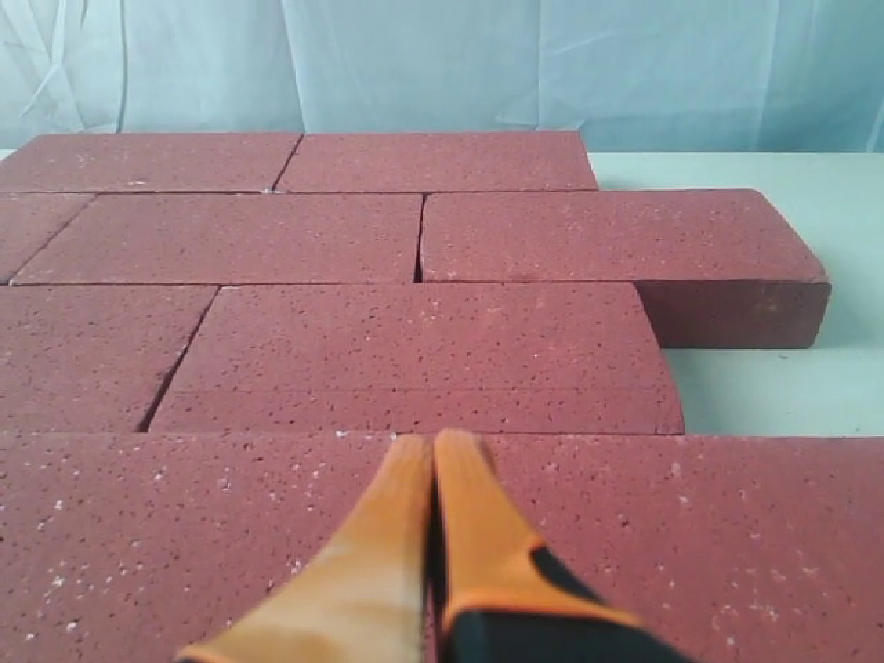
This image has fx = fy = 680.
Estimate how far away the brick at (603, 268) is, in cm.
39.2
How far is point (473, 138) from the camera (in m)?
0.57
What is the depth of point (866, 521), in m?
0.26
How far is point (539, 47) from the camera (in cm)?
64.5
